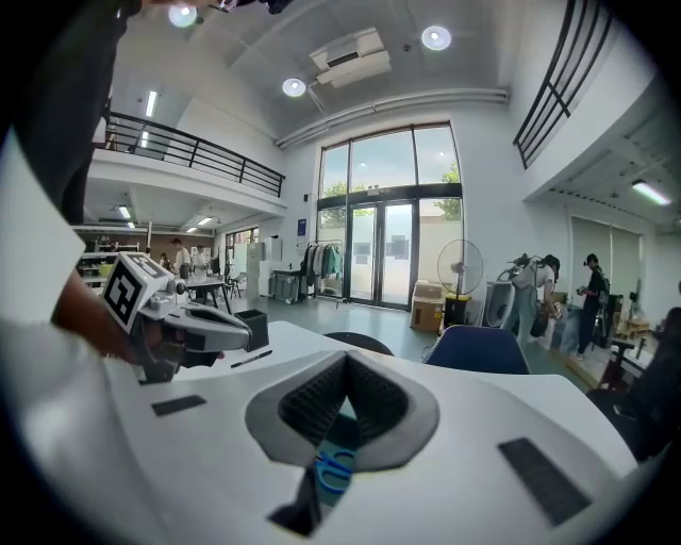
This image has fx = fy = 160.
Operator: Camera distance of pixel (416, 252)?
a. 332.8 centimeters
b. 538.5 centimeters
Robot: a
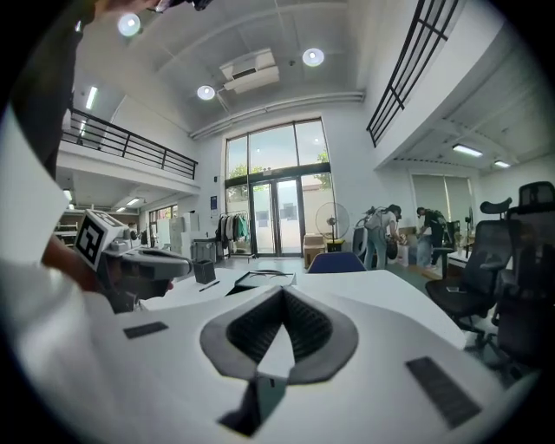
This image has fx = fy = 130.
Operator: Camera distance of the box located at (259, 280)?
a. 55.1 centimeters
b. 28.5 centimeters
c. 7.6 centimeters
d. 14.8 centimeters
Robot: a
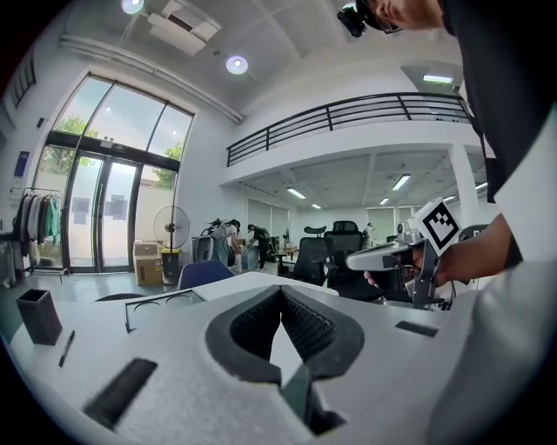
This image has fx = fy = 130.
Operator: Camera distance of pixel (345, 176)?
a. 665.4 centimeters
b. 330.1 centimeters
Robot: b
